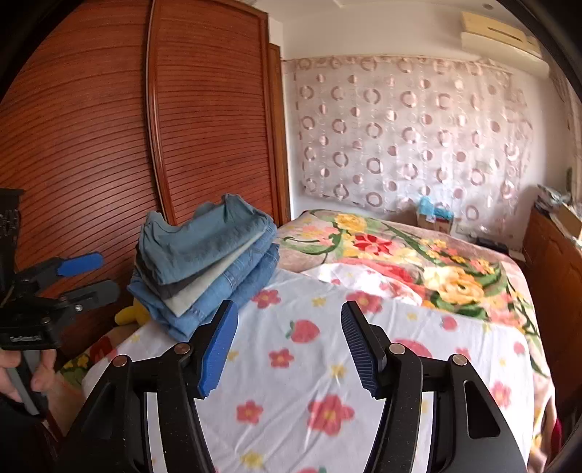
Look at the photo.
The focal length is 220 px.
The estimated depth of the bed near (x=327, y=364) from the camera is 314 millimetres.
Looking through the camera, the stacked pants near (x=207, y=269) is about 412 millimetres away.
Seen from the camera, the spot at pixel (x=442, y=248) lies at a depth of 1103 millimetres.
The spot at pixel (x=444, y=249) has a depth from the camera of 1095 millimetres.
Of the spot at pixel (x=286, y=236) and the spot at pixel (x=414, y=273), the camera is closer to the spot at pixel (x=414, y=273).
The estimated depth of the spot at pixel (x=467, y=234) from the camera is 1609 millimetres.
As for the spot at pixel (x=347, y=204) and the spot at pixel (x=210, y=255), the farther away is the spot at pixel (x=347, y=204).
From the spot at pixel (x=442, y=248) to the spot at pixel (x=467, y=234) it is 875 millimetres.
